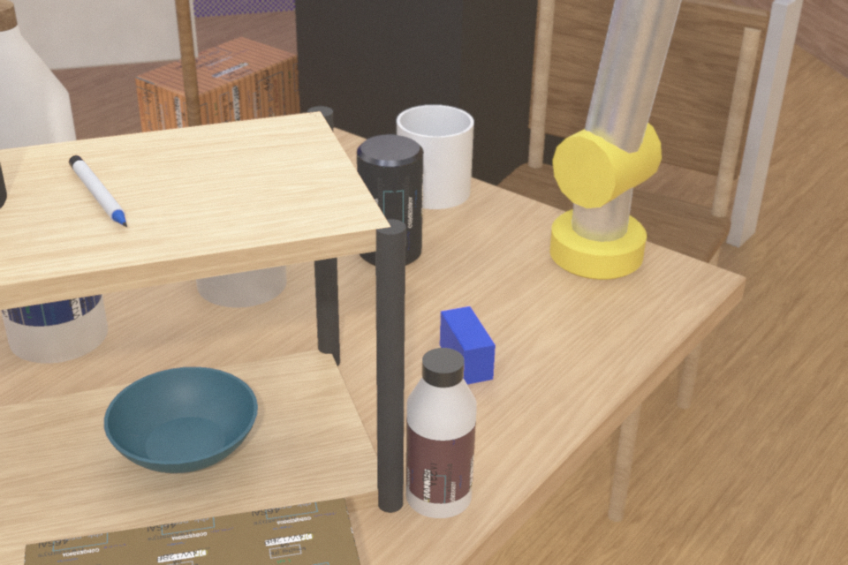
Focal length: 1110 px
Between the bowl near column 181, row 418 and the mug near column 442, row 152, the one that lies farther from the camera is the mug.
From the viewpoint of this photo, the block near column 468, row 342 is 0.952 m away.
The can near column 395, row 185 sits 1.070 m from the camera.
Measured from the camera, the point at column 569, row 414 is 0.935 m away.
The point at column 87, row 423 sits 0.890 m from the camera.
